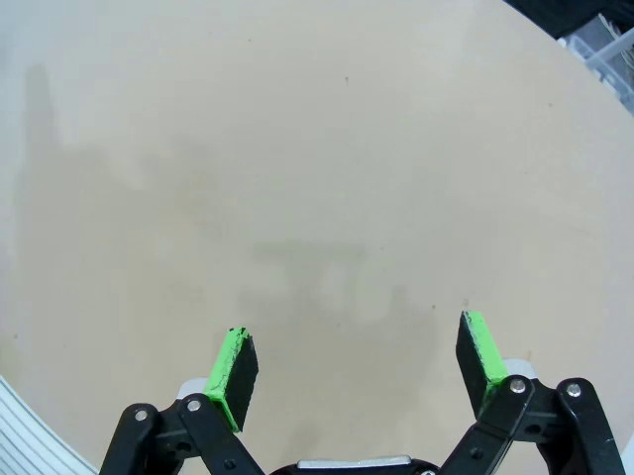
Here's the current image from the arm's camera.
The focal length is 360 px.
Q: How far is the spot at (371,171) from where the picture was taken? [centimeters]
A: 26.5 cm
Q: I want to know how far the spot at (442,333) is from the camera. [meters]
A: 0.252 m
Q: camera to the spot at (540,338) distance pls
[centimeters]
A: 26.2 cm
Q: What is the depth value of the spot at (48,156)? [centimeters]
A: 23.9 cm
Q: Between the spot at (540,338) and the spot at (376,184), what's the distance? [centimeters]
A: 19.3 cm
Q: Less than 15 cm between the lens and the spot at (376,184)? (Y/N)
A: N
